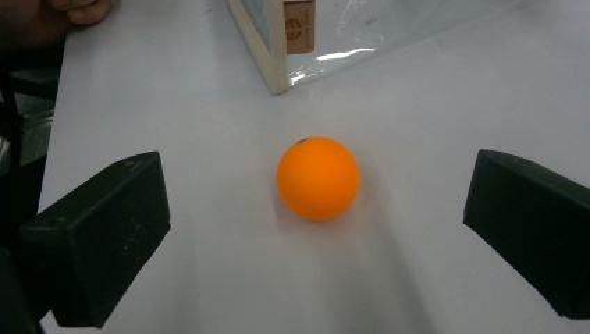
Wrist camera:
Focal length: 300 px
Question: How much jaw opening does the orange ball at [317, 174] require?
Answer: 3.7 cm

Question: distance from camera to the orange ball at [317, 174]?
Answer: 13.3 cm

